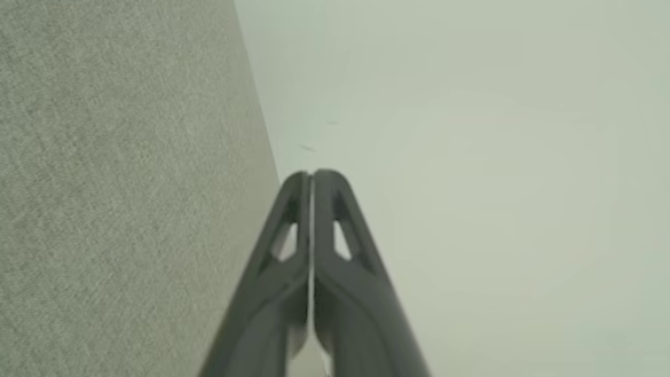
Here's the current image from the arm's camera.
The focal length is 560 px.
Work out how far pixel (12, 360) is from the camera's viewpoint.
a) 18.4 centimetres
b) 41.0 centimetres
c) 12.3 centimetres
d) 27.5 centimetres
a) 18.4 centimetres

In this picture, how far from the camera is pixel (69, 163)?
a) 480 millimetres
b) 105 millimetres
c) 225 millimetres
c) 225 millimetres

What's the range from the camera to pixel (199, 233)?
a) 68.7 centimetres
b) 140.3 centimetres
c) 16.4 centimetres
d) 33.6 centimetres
d) 33.6 centimetres

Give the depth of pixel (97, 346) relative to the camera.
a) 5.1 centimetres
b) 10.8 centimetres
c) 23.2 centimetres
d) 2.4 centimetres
c) 23.2 centimetres

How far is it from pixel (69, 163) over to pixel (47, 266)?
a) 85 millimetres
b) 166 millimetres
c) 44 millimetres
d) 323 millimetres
c) 44 millimetres

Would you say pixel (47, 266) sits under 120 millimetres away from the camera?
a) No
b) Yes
a) No

